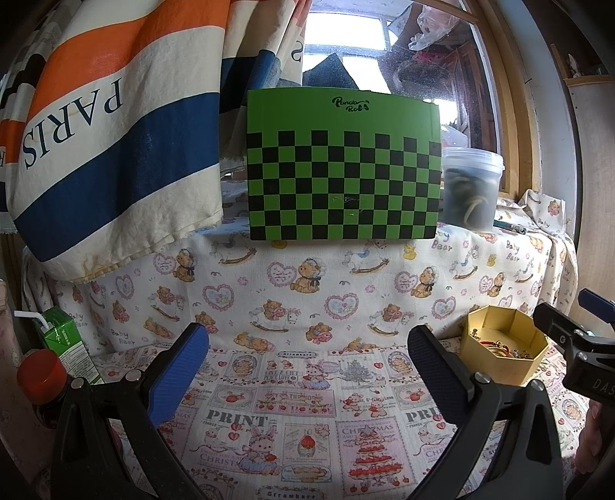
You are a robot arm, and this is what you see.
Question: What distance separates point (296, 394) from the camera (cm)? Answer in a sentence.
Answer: Point (296, 394) has a depth from the camera of 19.6 cm.

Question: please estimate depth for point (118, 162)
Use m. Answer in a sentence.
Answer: Point (118, 162) has a depth from the camera of 0.143 m.

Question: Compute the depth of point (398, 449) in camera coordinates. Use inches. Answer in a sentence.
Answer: The range from the camera to point (398, 449) is 5.1 in.

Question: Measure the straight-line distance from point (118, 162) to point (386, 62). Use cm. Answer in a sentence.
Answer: The segment joining point (118, 162) and point (386, 62) has a length of 171.1 cm.

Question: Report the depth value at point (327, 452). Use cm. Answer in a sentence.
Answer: In this image, the depth of point (327, 452) is roughly 13.4 cm.

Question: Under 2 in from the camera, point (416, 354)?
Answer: no

